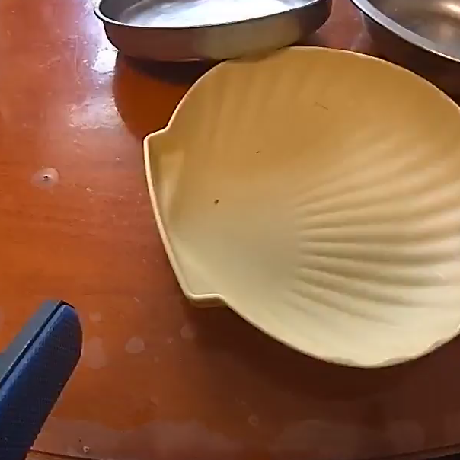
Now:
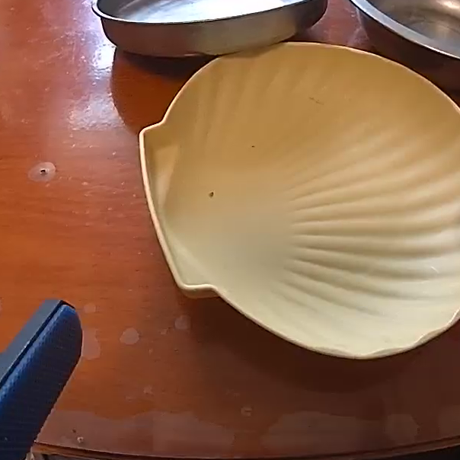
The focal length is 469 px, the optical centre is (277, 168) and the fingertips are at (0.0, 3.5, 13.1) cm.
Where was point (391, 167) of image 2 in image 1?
[397, 174]
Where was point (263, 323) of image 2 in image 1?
[271, 332]
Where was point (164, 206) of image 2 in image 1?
[169, 214]
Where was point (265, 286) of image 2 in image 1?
[272, 295]
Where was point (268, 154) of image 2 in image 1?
[274, 161]
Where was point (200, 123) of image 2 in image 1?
[205, 129]
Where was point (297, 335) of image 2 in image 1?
[304, 344]
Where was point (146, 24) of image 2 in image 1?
[149, 28]
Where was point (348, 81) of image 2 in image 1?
[353, 86]
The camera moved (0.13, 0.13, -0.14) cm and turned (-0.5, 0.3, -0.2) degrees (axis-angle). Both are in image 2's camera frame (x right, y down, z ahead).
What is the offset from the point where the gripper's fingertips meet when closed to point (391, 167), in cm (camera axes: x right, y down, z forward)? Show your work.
Same point in image 1: (397, 174)
Lens distortion: small
Without the rotation = (397, 174) rotated by (0.5, -0.3, 0.2) degrees = (394, 170)
Parallax in x = 394 - 391 = 3 px, too small to triangulate
Estimated depth ≈ 20.8 cm
Right of the camera ≈ 5.2 cm
Down from the camera ≈ 0.0 cm
From the fingertips = (right, down, depth) - fingertips = (5.2, 0.0, 20.8) - (0.0, 3.5, 13.1) = (5.2, -3.5, 7.7) cm
Is that point where the fingertips would close? no
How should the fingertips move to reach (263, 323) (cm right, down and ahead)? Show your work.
Same point in image 1: (271, 332)
Lens distortion: small
Without the rotation = (271, 332) rotated by (0.5, -0.3, 0.2) degrees = (268, 327)
Parallax in x = 268 - 263 = 5 px, too small to triangulate
Estimated depth ≈ 13.9 cm
Right of the camera ≈ -0.4 cm
Down from the camera ≈ 4.8 cm
From the fingertips = (right, down, depth) - fingertips = (-0.4, 4.8, 13.9) - (0.0, 3.5, 13.1) = (-0.4, 1.3, 0.8) cm
Is that point where the fingertips would close? maybe
